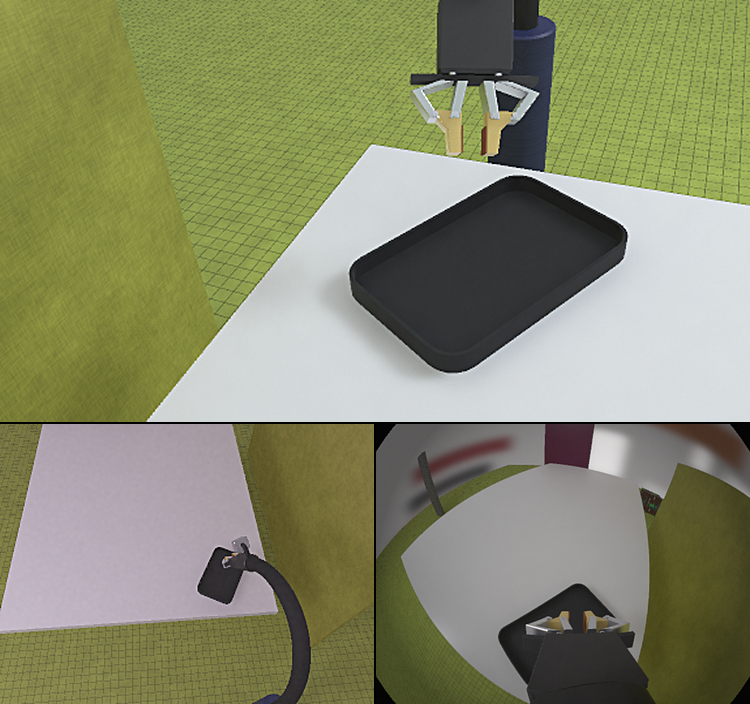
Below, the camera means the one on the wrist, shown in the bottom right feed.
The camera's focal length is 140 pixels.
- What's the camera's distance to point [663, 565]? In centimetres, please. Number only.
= 80.0
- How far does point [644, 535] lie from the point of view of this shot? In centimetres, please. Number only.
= 47.1
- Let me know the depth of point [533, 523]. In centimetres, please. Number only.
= 46.1
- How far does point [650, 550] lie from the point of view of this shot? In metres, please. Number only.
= 1.156
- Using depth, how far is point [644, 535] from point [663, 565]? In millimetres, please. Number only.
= 535
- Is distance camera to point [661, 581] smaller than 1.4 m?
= yep
